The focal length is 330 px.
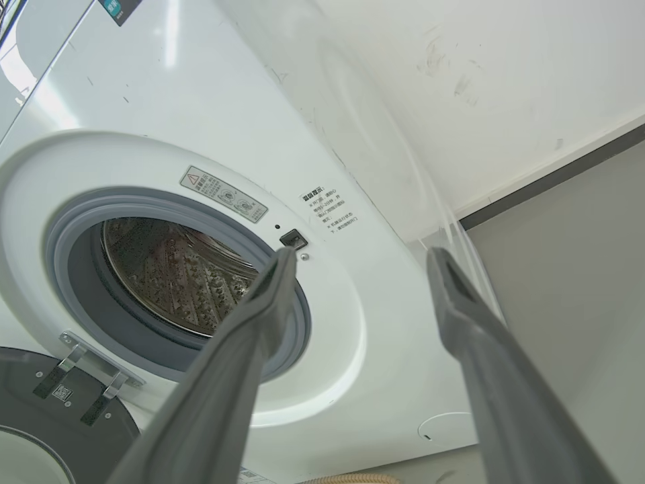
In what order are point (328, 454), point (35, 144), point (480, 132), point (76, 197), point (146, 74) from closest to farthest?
point (146, 74) < point (35, 144) < point (76, 197) < point (328, 454) < point (480, 132)

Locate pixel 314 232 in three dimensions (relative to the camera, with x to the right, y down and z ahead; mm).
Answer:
(-8, -9, 322)

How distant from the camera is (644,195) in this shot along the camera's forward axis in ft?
2.044

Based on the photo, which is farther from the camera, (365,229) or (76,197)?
(76,197)

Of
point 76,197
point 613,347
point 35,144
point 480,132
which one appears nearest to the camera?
point 35,144

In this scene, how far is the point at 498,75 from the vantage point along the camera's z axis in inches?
28.50

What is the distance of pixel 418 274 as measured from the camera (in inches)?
12.99

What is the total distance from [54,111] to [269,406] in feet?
1.578

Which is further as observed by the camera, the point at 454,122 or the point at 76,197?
the point at 454,122

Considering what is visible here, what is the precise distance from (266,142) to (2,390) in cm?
49.7

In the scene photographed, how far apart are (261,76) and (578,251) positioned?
0.726 m

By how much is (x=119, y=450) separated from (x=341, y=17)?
2.973 feet

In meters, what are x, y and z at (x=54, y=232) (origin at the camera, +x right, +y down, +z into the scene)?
(-0.307, -0.011, 0.403)

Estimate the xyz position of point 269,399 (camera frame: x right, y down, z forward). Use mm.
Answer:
(-85, 253, 544)

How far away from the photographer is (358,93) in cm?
51.2

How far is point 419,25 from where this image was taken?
707 mm

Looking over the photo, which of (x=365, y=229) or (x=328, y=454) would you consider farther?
(x=328, y=454)

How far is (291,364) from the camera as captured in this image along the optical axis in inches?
18.81

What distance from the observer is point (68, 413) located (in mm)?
493

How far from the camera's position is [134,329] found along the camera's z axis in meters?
0.548

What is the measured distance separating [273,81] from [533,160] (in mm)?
809

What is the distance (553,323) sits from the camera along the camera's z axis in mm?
583

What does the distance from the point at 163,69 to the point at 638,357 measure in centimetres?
70.4
